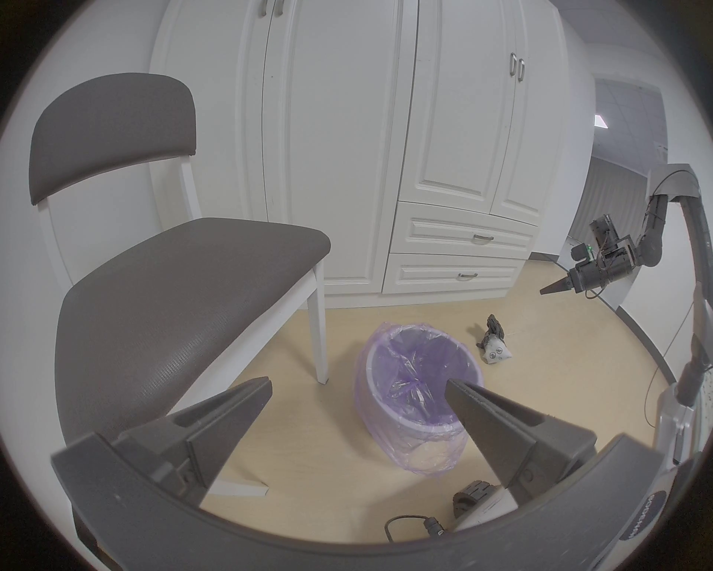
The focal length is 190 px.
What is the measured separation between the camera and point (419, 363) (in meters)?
0.408

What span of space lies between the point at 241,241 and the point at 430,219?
1.901 feet

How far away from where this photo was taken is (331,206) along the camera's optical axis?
54.9 cm

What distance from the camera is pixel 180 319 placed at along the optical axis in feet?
0.393

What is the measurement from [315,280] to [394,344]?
211 mm

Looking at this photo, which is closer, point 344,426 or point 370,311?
point 344,426

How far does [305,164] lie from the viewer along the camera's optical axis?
0.468 metres

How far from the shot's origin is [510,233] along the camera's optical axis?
0.692 m

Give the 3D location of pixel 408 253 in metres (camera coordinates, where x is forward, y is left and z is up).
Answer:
(0.682, -0.192, 0.120)

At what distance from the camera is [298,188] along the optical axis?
1.645 feet

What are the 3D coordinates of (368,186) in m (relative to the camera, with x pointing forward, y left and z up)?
(0.529, -0.039, 0.296)

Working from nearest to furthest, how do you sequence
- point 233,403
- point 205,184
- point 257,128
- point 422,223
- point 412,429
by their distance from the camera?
point 233,403
point 412,429
point 257,128
point 205,184
point 422,223

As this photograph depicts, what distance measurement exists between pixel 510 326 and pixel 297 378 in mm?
950

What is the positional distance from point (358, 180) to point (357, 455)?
72.6cm

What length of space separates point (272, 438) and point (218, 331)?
0.435 metres

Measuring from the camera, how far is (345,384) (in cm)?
52.7

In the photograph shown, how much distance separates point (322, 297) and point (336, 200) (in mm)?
335

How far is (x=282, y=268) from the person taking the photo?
19.9cm

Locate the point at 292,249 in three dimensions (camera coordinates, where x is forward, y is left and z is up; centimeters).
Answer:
(23.4, 8.0, 4.7)

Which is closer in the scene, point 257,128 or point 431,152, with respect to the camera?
point 257,128

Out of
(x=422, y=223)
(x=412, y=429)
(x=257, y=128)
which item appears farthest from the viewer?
(x=422, y=223)

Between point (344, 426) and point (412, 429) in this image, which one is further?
point (344, 426)

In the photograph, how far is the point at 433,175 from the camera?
0.529 metres
